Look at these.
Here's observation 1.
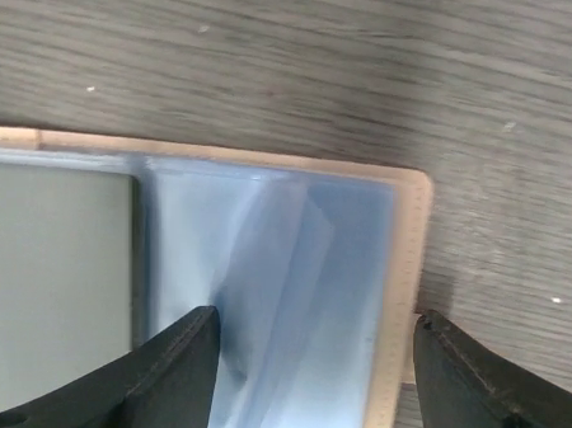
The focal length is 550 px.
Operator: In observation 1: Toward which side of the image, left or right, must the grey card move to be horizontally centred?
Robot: right
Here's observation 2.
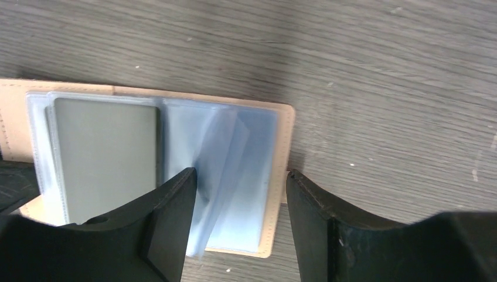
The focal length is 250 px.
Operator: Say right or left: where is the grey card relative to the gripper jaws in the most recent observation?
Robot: left
